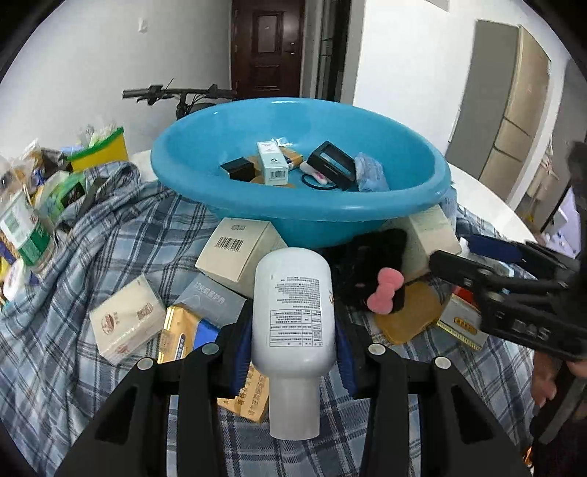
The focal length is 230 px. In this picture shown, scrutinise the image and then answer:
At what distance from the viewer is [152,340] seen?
155 millimetres

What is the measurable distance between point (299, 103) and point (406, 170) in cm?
22.2

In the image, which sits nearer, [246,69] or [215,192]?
[215,192]

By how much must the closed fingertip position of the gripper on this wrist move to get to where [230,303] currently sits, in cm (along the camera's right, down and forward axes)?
(-4.8, 0.9, 3.6)

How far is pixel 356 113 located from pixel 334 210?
305 millimetres

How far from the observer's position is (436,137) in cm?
143.9

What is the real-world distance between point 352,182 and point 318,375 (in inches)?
10.41

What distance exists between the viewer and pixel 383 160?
308mm

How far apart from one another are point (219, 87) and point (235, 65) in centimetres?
96.4

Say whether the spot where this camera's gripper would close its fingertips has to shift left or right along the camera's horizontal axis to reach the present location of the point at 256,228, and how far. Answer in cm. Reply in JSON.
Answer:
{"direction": "left", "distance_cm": 2.6}

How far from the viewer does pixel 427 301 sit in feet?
0.57

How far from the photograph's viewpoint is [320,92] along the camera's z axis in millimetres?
2424

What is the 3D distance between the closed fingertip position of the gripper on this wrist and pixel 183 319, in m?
0.07

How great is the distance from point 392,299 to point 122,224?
288 millimetres

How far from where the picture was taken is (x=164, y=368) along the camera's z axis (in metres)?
0.07

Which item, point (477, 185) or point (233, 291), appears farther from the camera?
point (477, 185)

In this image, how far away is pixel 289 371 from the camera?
0.268ft

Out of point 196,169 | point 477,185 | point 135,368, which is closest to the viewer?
point 135,368

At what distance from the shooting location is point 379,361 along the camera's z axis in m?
0.07

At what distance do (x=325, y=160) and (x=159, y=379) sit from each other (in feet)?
0.98

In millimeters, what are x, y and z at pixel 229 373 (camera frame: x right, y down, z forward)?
(-22, 43, 66)

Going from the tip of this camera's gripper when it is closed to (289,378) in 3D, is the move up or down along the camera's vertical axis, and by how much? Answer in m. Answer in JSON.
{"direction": "down", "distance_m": 0.020}

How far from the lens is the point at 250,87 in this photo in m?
3.21

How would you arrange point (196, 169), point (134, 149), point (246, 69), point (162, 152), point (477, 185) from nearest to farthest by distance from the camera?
1. point (162, 152)
2. point (196, 169)
3. point (477, 185)
4. point (134, 149)
5. point (246, 69)

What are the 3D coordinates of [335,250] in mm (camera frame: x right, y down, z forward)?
(39, 2, 210)

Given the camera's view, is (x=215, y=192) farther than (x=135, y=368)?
Yes

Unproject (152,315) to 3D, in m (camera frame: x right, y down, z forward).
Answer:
(-0.112, 0.054, 0.149)
